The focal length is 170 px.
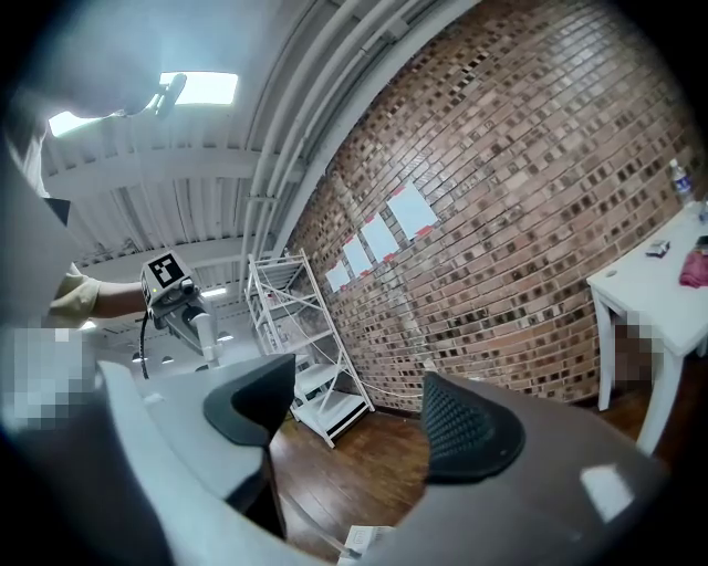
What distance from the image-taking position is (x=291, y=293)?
8.132 feet

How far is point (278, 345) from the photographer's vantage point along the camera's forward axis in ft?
4.354

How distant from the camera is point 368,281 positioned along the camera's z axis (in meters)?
1.278

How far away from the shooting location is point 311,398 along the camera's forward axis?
2469 mm

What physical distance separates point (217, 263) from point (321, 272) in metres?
1.940

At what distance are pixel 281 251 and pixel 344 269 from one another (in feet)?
4.958

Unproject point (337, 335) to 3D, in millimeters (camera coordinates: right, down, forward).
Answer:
(-175, 601, 1683)

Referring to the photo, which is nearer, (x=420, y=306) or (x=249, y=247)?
(x=420, y=306)

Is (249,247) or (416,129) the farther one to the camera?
(249,247)

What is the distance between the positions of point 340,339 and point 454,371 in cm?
111.3

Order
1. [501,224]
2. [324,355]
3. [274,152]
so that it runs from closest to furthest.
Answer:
[501,224]
[274,152]
[324,355]

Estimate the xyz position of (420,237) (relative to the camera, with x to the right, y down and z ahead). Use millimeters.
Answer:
(385, -238, 919)

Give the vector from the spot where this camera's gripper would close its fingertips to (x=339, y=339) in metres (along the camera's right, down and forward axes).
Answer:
(-0.156, 0.594, 1.568)

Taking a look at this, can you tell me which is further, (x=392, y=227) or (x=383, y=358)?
(x=383, y=358)

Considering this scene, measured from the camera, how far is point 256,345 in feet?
15.176

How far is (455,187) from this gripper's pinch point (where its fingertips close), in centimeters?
95.8

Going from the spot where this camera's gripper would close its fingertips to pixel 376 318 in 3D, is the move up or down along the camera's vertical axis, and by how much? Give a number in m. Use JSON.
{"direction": "down", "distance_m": 0.273}

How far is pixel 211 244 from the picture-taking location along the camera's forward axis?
215.1 centimetres

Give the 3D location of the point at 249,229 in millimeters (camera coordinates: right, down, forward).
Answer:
(-1384, -641, 1942)

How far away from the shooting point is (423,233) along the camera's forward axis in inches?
35.59

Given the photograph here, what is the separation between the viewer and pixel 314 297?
1.794m

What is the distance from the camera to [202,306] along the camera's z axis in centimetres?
25.0

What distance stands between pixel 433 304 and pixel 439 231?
0.426 metres

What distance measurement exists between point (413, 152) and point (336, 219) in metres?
0.811

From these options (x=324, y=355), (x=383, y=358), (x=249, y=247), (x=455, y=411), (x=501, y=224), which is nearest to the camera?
(x=455, y=411)

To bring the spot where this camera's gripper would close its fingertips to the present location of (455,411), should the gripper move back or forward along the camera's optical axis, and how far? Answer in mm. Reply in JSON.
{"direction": "back", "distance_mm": 44}

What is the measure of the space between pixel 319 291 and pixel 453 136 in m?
1.697
